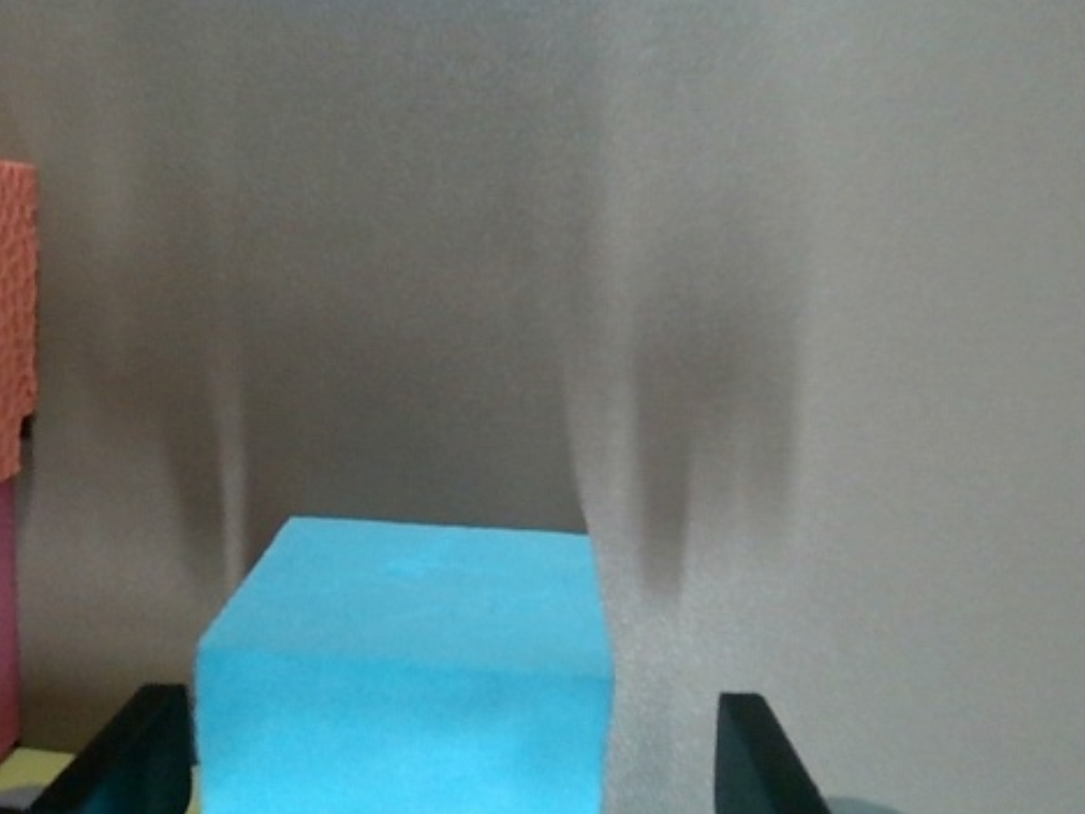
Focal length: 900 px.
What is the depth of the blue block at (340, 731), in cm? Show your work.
True size: about 5.8 cm
Opposite edges: (195, 731), (607, 731)
Apparent size = 607 - 195 = 412 px
Depth = focal length * true size / apparent size = 900 * 5.8 / 412 = 12.7 cm
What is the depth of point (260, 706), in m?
0.125
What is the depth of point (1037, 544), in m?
0.182
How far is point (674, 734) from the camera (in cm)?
19.0
